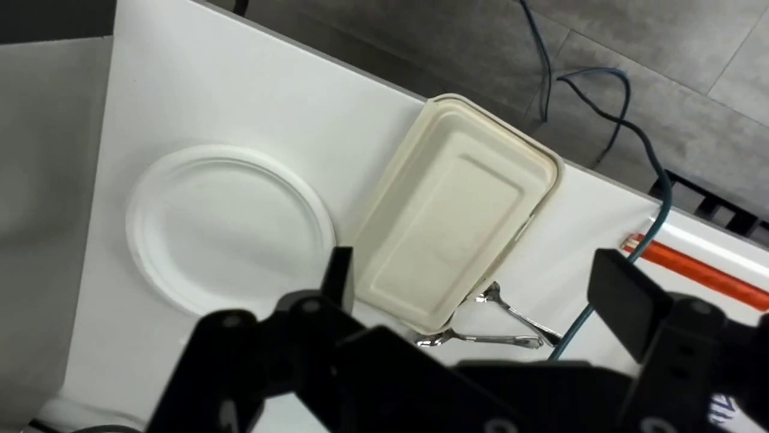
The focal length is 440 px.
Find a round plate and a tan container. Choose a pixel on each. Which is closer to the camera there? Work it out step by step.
Round plate: pixel (229, 228), depth ≈ 49.4 cm
Tan container: pixel (441, 222), depth ≈ 41.4 cm
Compare the depths: 41.4 < 49.4
Closer to the camera: tan container
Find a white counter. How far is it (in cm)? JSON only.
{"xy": [252, 90], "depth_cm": 43.4}
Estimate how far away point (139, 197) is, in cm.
46.4
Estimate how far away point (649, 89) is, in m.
1.282
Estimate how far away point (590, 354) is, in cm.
57.3
